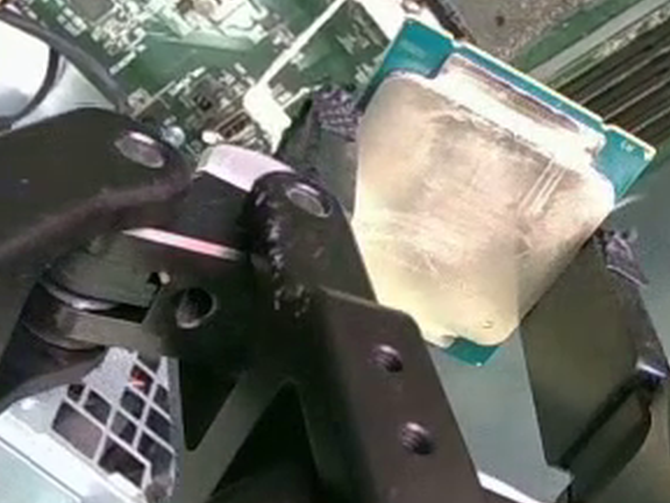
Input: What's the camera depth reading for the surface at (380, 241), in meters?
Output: 0.150 m
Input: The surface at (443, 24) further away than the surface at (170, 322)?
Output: Yes
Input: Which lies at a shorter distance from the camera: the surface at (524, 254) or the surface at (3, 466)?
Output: The surface at (524, 254)
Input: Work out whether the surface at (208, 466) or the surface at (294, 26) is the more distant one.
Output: The surface at (294, 26)
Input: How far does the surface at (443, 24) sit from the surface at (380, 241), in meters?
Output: 0.166 m
